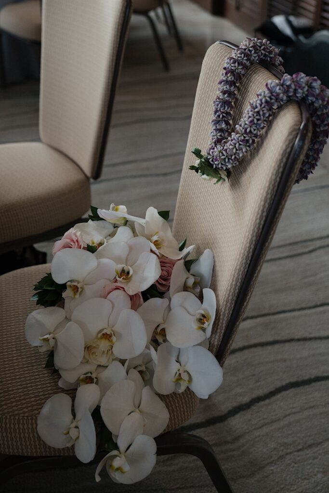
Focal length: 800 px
Q1. The white orchid flower at (70, 426): how wide (m)? No need to be exact. Leave out the unit.
A1. 0.10

Q2. What is the depth value of the pink rose at (132, 297) (m)? No need to be exact. Leave out the unit.
A2. 1.09

Q3. how wide the orchid petal at (118, 404) is (m)? No need to be exact. Leave out the unit.
A3. 0.04

Q4. What's your best estimate of how long the orchid petal at (118, 404) is (m)? No need to be exact. Leave out the unit.
A4. 0.07

